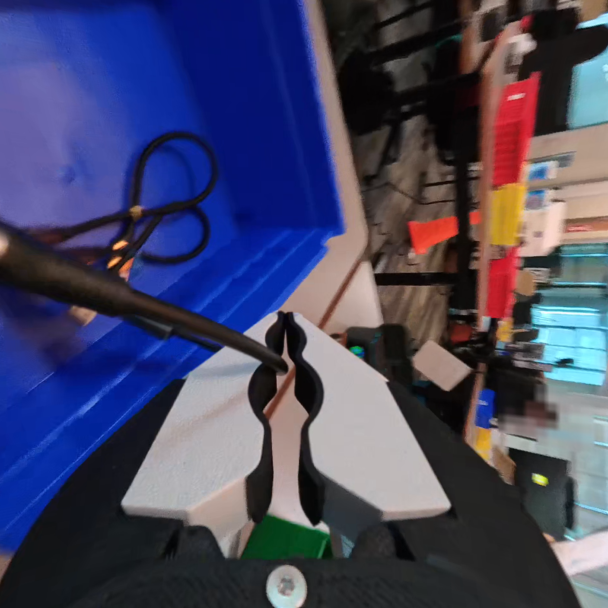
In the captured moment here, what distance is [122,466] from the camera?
6.5 cm

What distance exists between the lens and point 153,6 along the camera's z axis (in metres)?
0.262

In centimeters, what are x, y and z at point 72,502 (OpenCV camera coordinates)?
(-4.3, 3.7, 5.8)

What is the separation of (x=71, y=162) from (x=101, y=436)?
6.46 inches

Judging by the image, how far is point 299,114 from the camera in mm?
270

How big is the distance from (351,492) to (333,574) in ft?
0.056

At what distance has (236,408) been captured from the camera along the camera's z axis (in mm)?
82

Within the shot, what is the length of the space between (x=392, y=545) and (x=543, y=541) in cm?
2.6

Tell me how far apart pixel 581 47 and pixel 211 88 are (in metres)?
2.571

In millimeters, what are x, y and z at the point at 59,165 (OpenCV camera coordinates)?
(-144, -78, 208)

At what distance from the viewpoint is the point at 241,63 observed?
267mm

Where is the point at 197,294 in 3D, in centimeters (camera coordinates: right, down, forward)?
(-7.8, -0.3, 25.0)

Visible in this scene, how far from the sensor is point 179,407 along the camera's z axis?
3.21 inches

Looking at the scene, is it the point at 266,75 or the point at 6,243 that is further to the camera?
the point at 266,75

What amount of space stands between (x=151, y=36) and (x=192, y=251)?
0.144 metres

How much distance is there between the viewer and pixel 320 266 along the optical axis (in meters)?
0.486

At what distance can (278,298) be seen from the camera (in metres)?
0.229

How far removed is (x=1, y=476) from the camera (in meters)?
0.138

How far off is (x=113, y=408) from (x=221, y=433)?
0.124 metres
